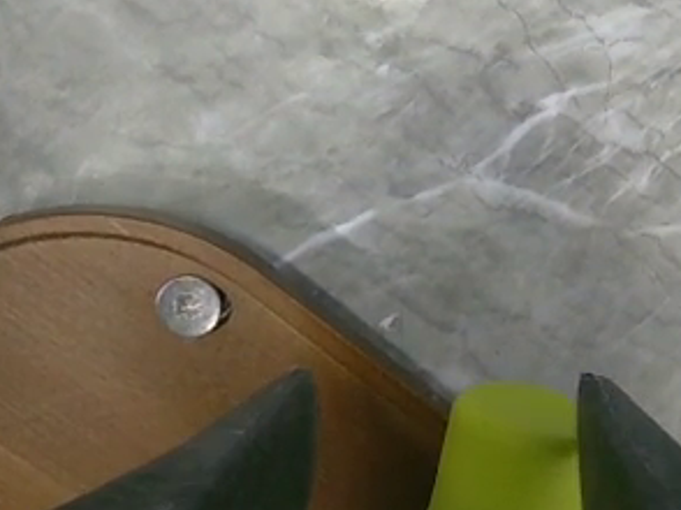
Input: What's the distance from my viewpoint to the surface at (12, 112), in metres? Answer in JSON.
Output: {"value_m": 0.19}
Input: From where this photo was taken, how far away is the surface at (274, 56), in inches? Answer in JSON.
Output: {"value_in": 7}
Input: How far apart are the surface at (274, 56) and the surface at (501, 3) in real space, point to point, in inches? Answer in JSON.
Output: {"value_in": 2}
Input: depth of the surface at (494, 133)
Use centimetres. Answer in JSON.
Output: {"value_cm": 19}
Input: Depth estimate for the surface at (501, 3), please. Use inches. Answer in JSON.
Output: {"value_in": 7}
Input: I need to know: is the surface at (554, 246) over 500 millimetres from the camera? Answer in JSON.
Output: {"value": false}
